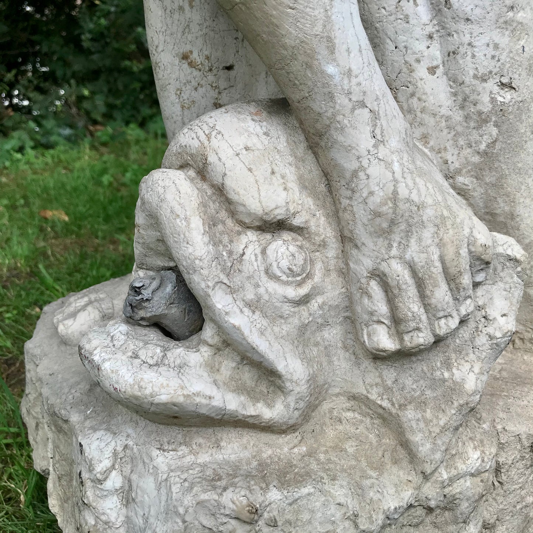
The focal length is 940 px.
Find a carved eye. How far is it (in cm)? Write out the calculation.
Pixel: (287, 261)
Edge pixels: (266, 246), (306, 275)
Apparent size = sqrt((306 - 266)^2 + (275 - 246)^2) = 49 px
True size ≈ 4.5 cm
Distance from the camera = focal length * true size / apparent size = 940 * 4.5 / 49 = 86.3 cm
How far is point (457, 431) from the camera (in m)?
0.888
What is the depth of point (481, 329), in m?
0.894
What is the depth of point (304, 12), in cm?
80.3
